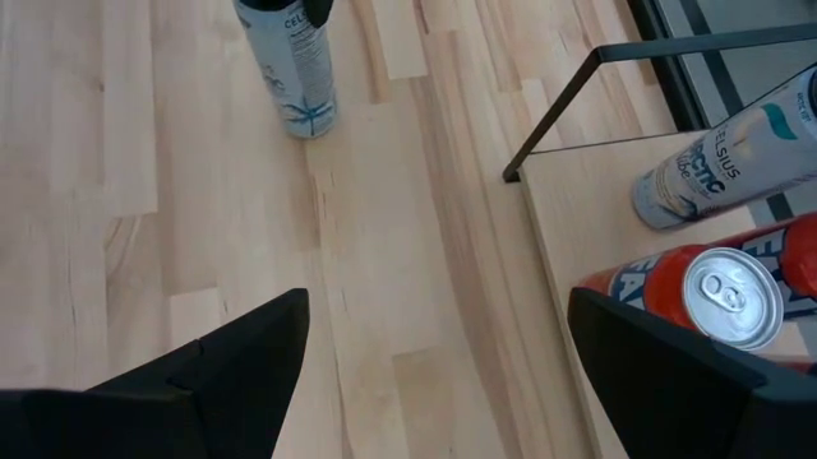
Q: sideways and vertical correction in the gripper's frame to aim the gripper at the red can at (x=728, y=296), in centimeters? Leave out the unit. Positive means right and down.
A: (15.9, 5.2)
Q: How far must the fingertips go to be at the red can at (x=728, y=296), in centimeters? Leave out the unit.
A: 19.2
